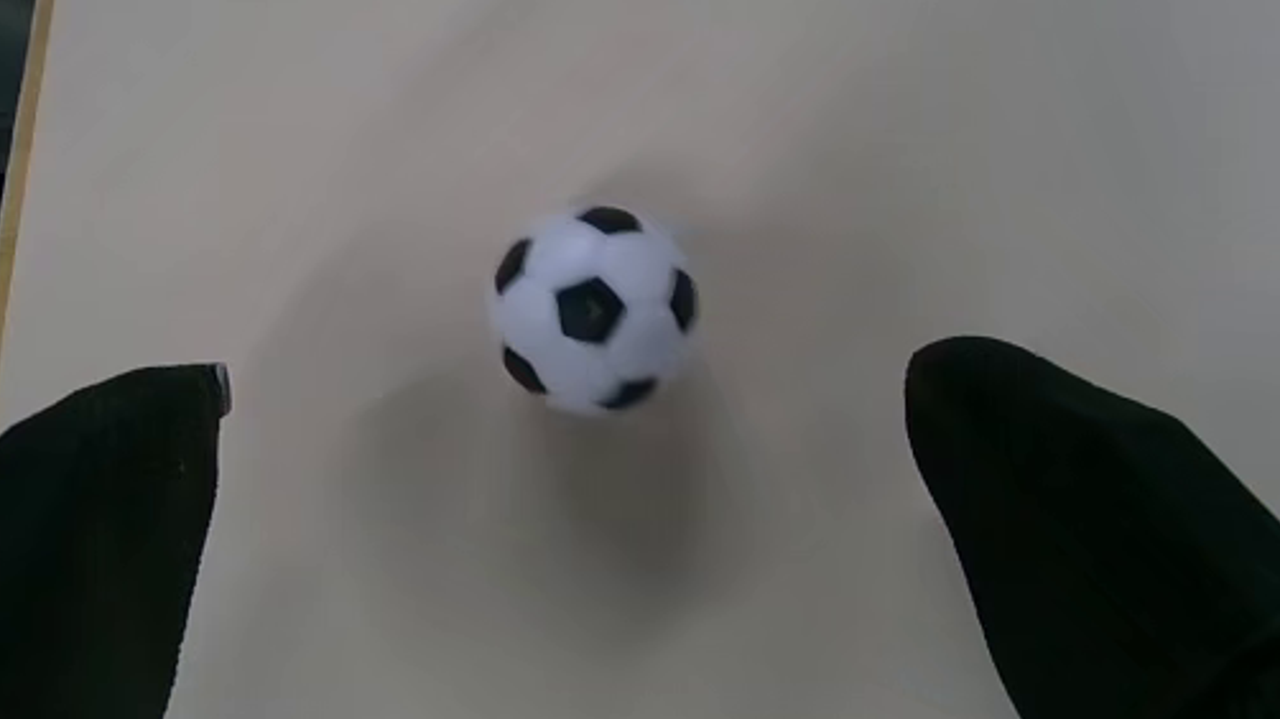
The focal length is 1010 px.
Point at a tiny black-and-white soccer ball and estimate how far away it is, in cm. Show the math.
Position in the image: (592, 302)
Edges: (571, 215), (620, 410)
Span in the image = √((620 − 571)² + (410 − 215)²) = 201 px
Physical span ≈ 2.2 cm
Distance from the camera = focal length × physical span / span in the image = 1010 × 2.2 / 201 = 11.1 cm
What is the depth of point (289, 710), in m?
0.101
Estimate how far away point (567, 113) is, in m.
0.134
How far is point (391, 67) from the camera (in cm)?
13.9
